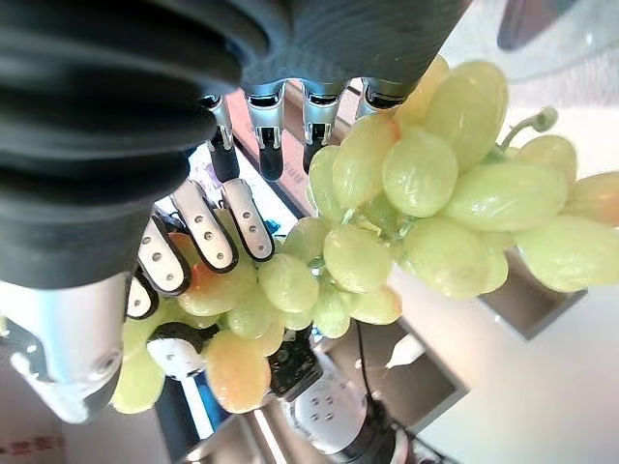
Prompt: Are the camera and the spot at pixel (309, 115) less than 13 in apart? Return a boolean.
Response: True

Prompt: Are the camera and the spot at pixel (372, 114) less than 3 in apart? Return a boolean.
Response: False

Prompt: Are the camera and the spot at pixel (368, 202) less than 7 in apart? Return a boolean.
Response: True

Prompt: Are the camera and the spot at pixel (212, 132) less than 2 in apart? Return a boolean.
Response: False

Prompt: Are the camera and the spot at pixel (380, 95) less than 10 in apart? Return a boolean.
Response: True

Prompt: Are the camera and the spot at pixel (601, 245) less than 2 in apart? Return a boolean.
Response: False

